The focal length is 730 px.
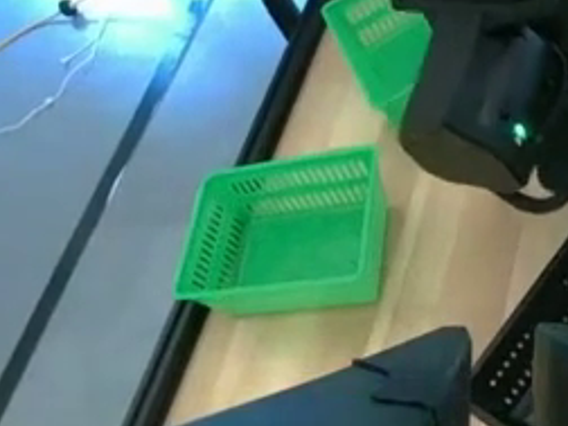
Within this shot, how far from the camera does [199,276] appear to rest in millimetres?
585

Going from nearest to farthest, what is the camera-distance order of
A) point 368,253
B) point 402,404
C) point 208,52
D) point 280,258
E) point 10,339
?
1. point 402,404
2. point 368,253
3. point 280,258
4. point 10,339
5. point 208,52

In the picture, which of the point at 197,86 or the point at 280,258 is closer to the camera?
the point at 280,258

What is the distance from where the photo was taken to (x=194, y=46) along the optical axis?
7.675 ft

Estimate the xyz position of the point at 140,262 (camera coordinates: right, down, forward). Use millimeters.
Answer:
(-339, 124, 1893)

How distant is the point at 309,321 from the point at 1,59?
8.468 feet

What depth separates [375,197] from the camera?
54.4cm

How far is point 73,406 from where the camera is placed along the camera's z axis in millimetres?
1717

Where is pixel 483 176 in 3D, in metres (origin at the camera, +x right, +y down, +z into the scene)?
(0.094, -0.017, 0.334)

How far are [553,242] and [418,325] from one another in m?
0.111

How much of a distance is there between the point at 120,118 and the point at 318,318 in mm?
1848

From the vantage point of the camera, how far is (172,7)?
251.8 cm

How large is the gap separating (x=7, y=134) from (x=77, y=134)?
1.017 ft

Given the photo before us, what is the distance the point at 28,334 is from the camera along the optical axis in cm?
192.9

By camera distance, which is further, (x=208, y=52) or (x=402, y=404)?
(x=208, y=52)

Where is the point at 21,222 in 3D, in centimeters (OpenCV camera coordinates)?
(-71.3, 2.9, 221.1)

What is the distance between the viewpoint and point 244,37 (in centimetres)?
225.4

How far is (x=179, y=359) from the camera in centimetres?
57.4

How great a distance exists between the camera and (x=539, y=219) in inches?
19.76

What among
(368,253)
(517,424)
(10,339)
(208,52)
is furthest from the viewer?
(208,52)

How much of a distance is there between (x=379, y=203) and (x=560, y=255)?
0.559 ft

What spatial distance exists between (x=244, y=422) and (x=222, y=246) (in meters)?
0.553

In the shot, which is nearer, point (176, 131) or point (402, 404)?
point (402, 404)
